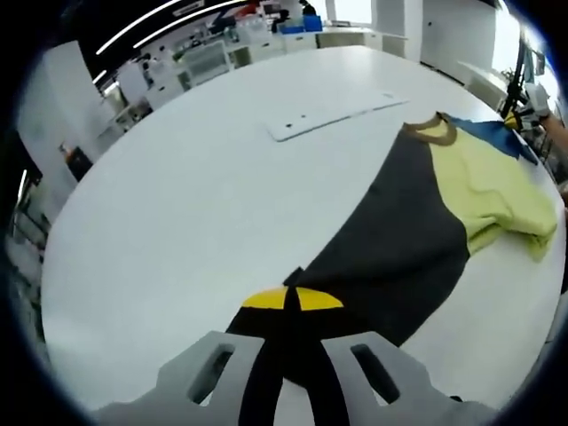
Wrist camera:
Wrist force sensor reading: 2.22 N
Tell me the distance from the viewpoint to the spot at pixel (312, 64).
approximately 46.5 cm
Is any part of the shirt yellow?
Yes, part is yellow-green.
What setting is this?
It looks like an indoor lab or workshop with a white work surface.
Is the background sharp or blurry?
Blurry
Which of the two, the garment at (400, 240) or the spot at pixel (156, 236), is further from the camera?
the spot at pixel (156, 236)
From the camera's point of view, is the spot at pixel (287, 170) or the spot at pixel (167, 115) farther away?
the spot at pixel (167, 115)
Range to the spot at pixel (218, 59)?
approximately 131.1 cm
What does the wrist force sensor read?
2.22 N
